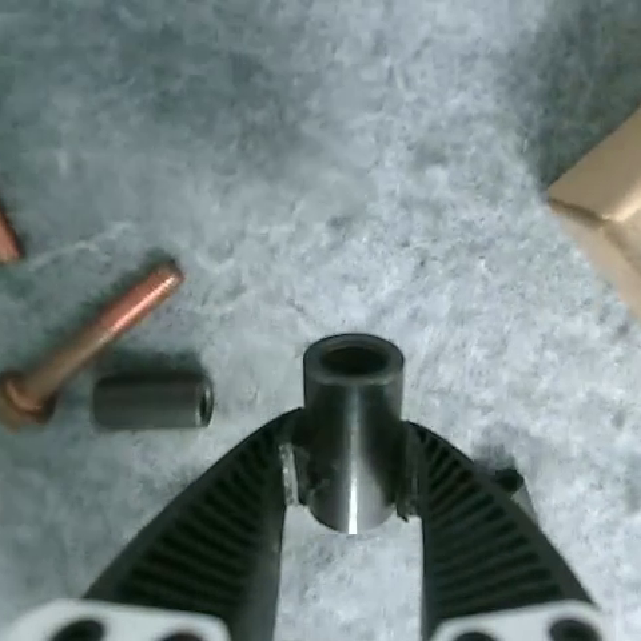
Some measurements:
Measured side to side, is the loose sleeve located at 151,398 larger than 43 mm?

no

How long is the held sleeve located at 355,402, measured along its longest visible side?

It's 39 mm long.

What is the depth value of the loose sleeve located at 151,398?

Depth: 189 mm.

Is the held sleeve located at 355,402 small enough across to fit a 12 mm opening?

no

